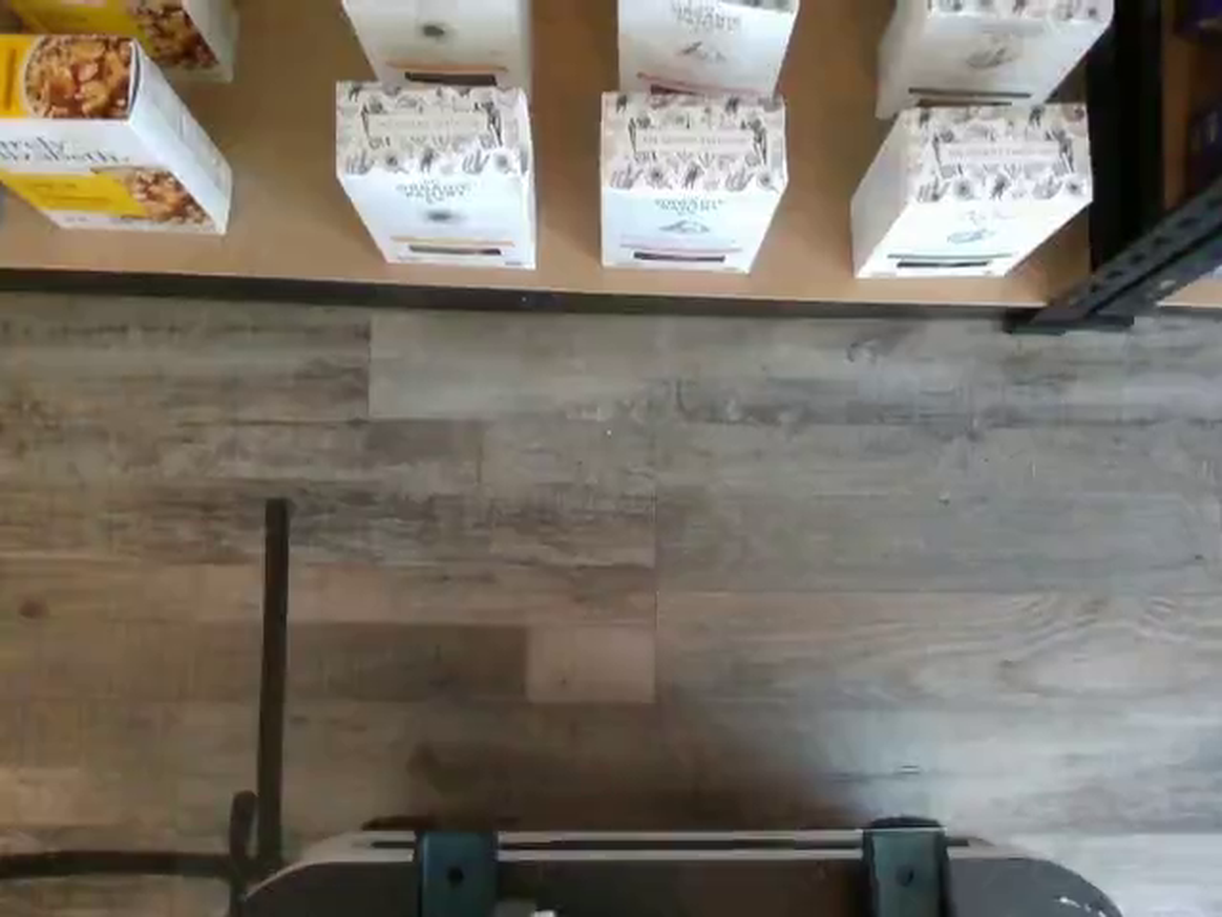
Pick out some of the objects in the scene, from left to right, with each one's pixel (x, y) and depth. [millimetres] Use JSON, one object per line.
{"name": "white tea box", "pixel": [94, 136], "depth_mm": 746}
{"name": "white tea box", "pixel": [438, 174], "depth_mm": 748}
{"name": "white tea box", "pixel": [690, 182], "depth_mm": 753}
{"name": "white tea box", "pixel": [692, 46], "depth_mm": 829}
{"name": "white tea box", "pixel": [934, 52], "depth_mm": 843}
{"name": "white tea box", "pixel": [969, 191], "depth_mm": 754}

